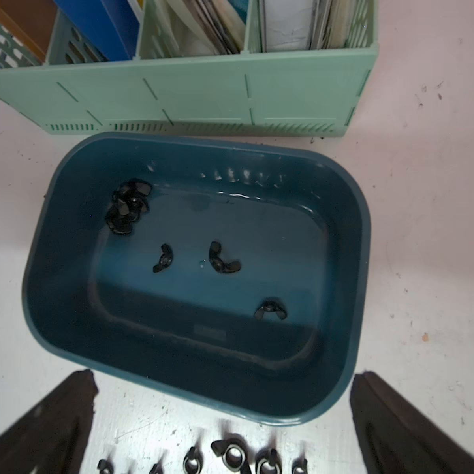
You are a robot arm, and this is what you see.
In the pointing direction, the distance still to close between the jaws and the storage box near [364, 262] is 3.1 in.
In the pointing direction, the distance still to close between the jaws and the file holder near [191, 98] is 7.5 in.
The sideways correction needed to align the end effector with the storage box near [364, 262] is 3.3 in right.
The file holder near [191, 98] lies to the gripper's left.
